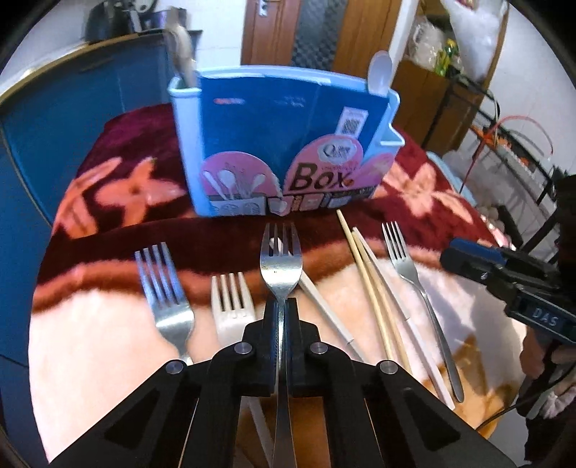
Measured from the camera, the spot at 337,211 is 19 cm away.
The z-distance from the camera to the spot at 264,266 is 12 cm.
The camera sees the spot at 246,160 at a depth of 13 cm.
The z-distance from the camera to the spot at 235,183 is 15 cm.
